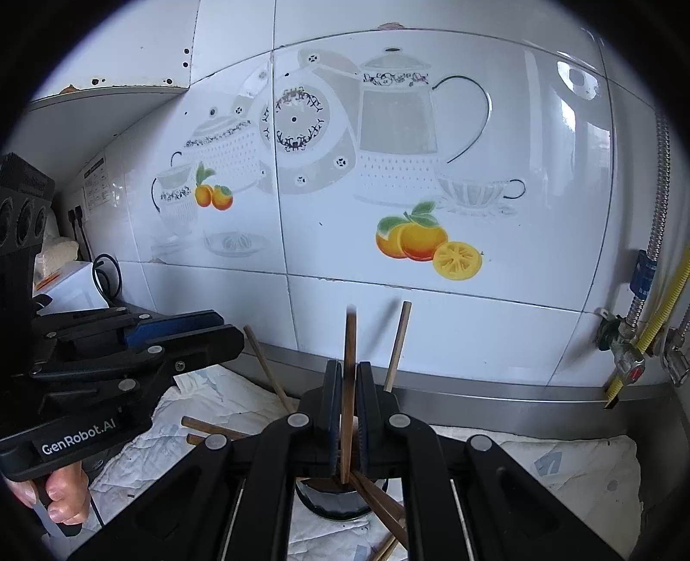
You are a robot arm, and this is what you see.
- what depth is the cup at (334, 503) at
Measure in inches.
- 8 in
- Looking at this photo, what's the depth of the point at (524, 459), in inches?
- 9 in
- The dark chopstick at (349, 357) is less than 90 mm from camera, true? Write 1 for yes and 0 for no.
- 0
